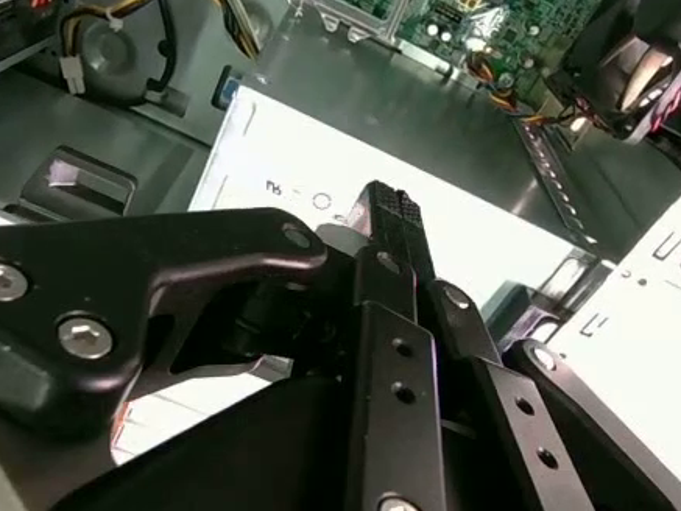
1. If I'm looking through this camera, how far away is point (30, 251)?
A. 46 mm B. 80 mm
B
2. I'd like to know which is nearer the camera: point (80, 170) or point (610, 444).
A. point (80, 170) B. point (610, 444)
B
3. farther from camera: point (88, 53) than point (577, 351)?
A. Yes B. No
A
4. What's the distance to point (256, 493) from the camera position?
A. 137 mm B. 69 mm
B
